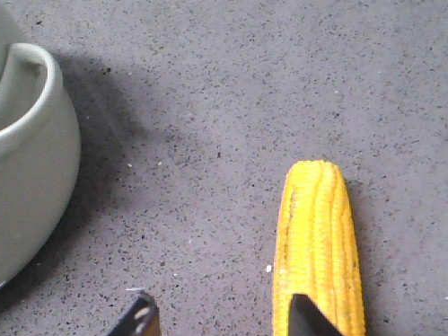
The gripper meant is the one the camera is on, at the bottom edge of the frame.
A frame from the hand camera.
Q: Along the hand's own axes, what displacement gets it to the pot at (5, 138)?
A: You'd move 10.8 cm to the left, 2.4 cm up and 12.4 cm forward.
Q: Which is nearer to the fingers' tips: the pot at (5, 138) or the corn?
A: Should be the corn.
